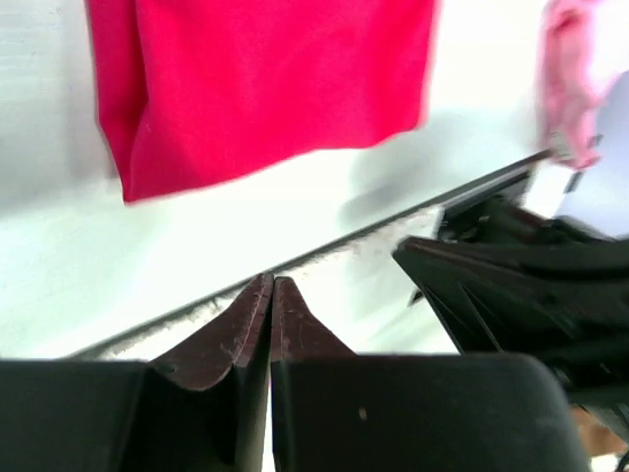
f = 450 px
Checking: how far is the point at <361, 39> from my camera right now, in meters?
0.21 m.
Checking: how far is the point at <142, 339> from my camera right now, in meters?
0.23 m.
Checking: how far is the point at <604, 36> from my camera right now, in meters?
0.44 m.
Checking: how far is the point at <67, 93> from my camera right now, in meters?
0.15 m.
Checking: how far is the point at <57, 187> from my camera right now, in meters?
0.16 m.
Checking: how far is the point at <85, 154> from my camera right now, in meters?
0.17 m.
